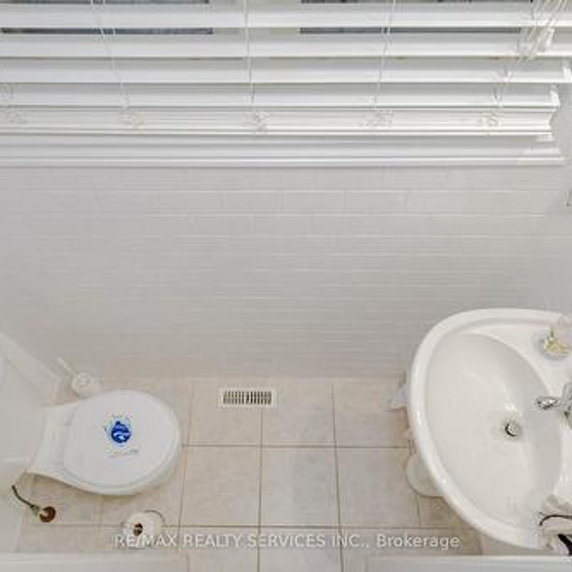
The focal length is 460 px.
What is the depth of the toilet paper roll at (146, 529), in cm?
159.7
